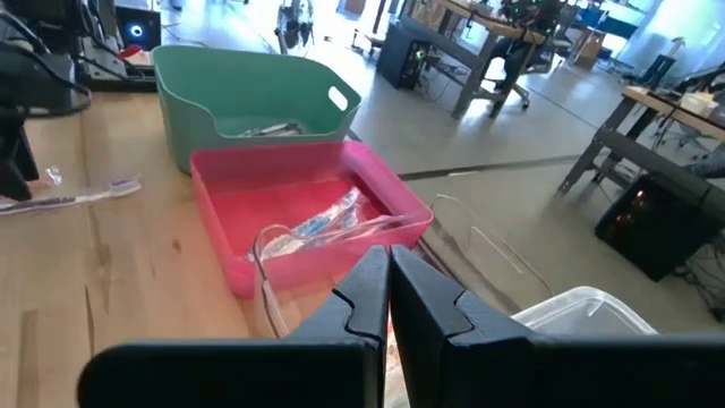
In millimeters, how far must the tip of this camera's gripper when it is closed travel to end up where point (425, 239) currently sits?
373

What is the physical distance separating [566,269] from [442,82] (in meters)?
2.153

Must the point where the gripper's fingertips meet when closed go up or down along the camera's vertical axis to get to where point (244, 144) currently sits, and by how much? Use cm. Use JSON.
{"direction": "up", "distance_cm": 9.0}

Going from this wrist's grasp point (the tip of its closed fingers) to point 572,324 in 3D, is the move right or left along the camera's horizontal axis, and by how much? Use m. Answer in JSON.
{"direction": "right", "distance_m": 0.163}

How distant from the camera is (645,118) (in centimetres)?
253.6

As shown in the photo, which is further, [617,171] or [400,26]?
[400,26]

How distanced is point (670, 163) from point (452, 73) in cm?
183.8

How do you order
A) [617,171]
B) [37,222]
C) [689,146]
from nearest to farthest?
[37,222], [617,171], [689,146]

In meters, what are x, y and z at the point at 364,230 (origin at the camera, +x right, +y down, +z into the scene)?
(0.004, 0.038, 0.485)

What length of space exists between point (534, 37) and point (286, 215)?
3.395 metres

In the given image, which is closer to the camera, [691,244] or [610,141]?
[691,244]

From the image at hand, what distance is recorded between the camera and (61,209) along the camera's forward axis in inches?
15.44

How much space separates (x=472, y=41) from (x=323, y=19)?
1.743m

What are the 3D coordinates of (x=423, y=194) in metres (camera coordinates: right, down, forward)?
(0.377, -0.041, 2.244)

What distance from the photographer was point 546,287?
1.863 m

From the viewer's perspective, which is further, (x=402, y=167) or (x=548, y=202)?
(x=548, y=202)

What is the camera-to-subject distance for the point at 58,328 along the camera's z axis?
0.300 metres

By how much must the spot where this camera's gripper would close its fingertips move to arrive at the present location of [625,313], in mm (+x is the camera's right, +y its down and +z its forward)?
(197, 69, 177)

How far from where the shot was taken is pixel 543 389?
0.122ft

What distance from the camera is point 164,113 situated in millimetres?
461

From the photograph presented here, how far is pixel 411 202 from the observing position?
492 mm

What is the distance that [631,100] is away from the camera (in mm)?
2311

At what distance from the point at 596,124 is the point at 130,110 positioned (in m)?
4.827

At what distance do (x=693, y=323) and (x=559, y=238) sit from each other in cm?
76.5

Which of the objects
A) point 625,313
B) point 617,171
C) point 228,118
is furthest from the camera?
point 617,171

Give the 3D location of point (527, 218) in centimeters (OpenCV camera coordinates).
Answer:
(106.3, 10.8, 235.2)

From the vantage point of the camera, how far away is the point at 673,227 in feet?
6.773
